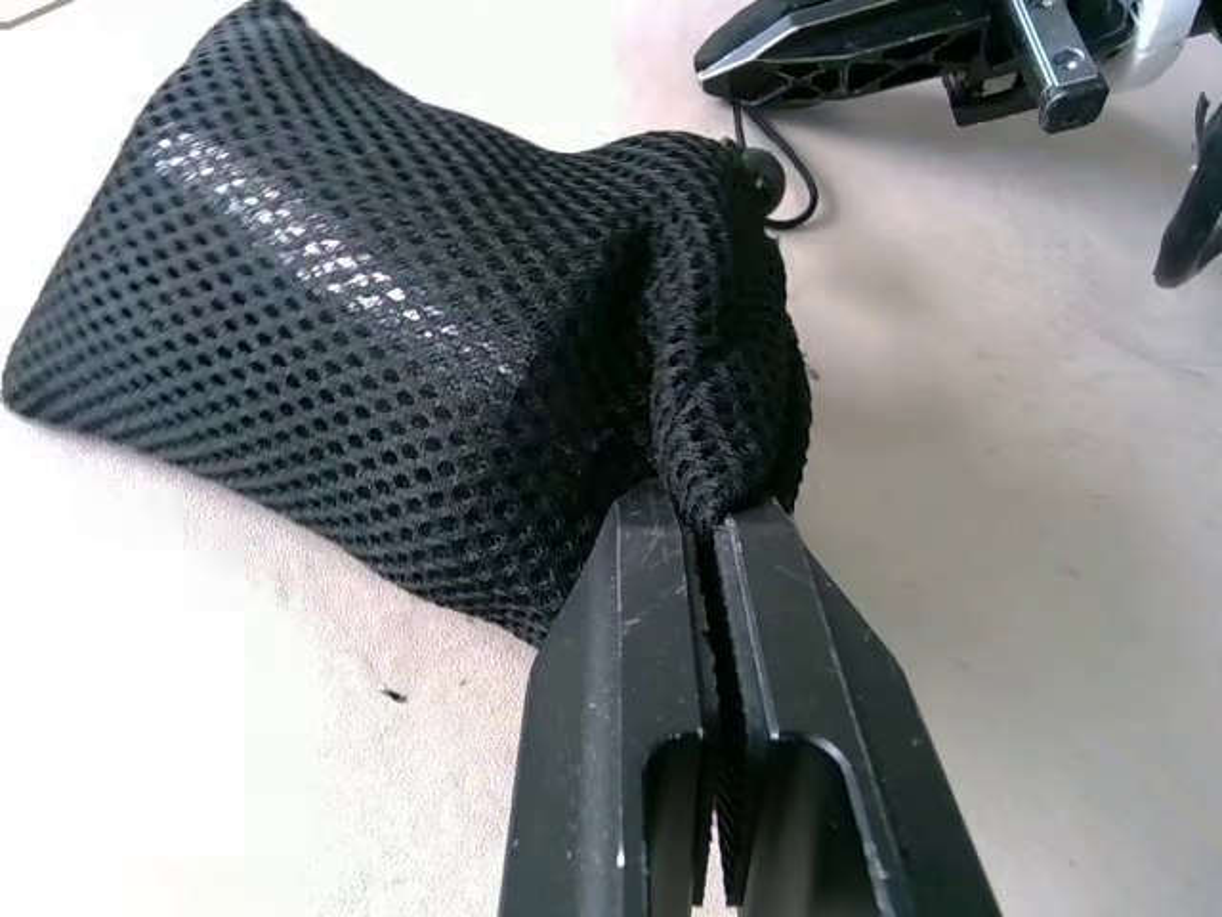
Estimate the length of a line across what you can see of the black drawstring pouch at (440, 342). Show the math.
Actual span ~ 6.9 cm
Opposite edges: (346, 550), (531, 143)
Span in pixels = sqrt((531 - 346)**2 + (550 - 143)**2) = 447 px
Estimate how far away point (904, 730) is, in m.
0.059
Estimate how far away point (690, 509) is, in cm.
8.2
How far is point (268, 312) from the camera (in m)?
0.106
